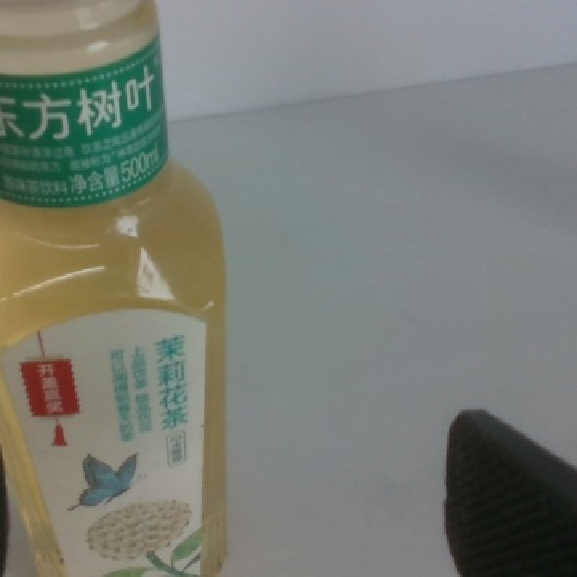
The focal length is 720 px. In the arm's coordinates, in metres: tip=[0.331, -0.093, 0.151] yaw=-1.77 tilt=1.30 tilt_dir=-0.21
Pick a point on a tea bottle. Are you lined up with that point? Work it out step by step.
Tea bottle: at (87, 322)
Where the gripper would land if it went straight down: below the picture
Gap right in the picture ≈ -0.029 m
Gap up in the picture ≈ 0.035 m
Picture right, in the arm's axes = (cos(yaw), sin(yaw)) = (cos(-1.77), sin(-1.77)) = (-0.198, -0.980)
Picture up, in the arm's axes = (-sin(yaw), cos(yaw)) = (0.980, -0.198)
Move = gap right × picture right + gap up × picture up = -0.029 × (-0.198, -0.980) + 0.035 × (0.980, -0.198) = (0.040, 0.021) m
Goal = tip + move = (0.331, -0.093) + (0.040, 0.021) = (0.371, -0.072) m
Length of the move = √(0.040² + 0.021²) = 0.045 m
Lined up (within 0.02 m)? 0.045 ≥ 0.02, so no
